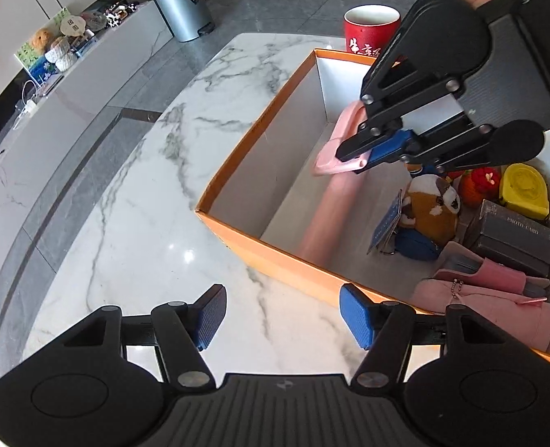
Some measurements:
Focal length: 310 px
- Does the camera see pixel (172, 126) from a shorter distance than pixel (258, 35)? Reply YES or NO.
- YES.
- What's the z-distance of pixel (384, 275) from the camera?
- About 27.4 cm.
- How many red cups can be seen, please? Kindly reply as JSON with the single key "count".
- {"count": 1}
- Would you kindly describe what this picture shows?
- A black robotic gripper holds a pink object over an orange-rimmed box of assorted items on a white marbled table, with another black gripper in the foreground.
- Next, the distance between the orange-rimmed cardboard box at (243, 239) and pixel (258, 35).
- About 51.7 cm apart.
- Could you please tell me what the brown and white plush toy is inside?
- The orange-rimmed box
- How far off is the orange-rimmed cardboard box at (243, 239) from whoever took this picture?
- I'd estimate 21.1 cm.
